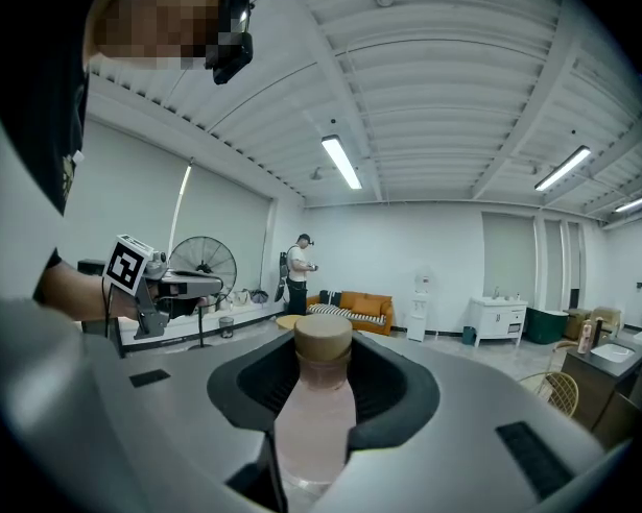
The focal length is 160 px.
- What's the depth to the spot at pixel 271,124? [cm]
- 168.1 cm
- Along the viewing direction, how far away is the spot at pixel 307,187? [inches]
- 138.5 in
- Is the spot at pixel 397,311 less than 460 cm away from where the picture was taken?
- Yes
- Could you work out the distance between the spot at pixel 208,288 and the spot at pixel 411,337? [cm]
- 332.0 cm
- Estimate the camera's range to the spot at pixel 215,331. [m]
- 2.231 m
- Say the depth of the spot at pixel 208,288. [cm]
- 24.9 cm
